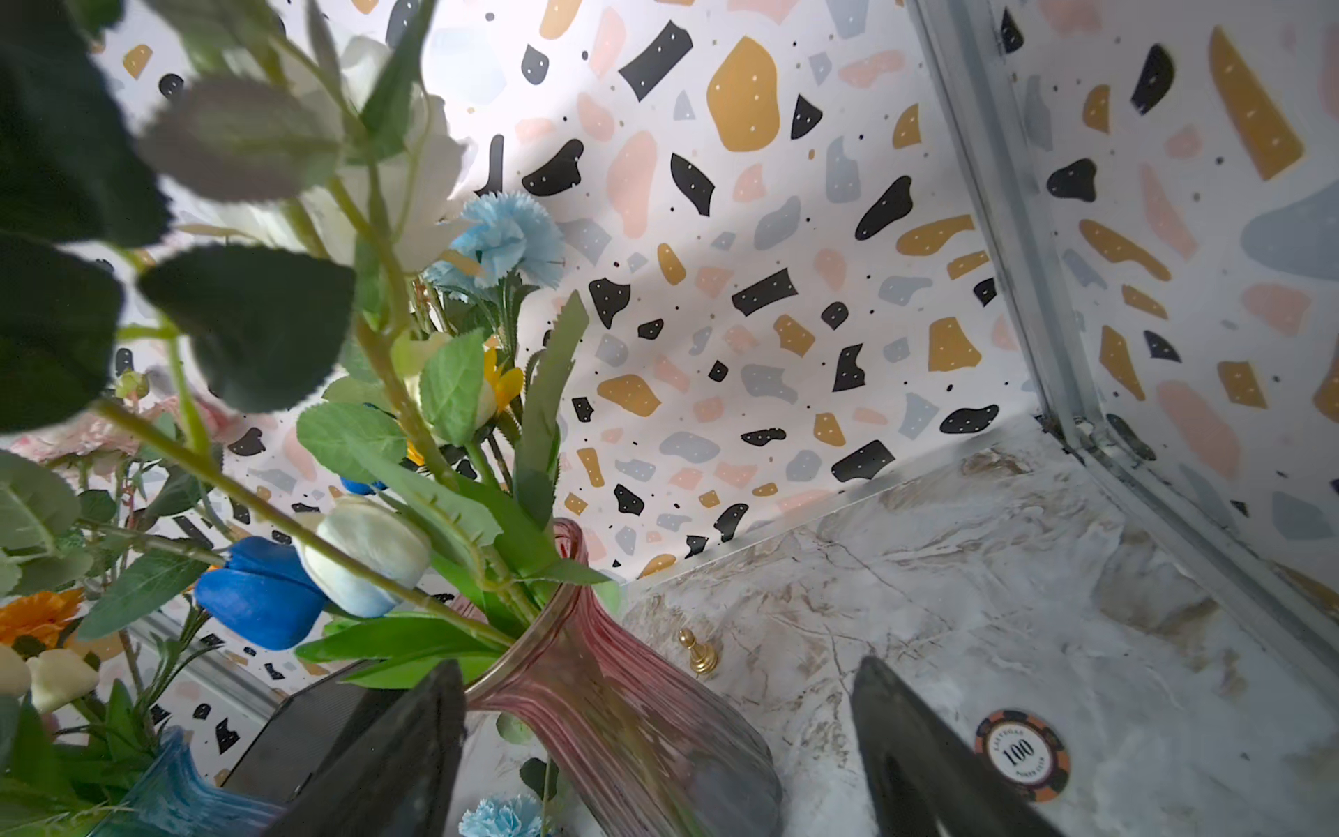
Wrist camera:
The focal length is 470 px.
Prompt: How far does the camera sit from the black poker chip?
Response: Close to 24.6 cm.

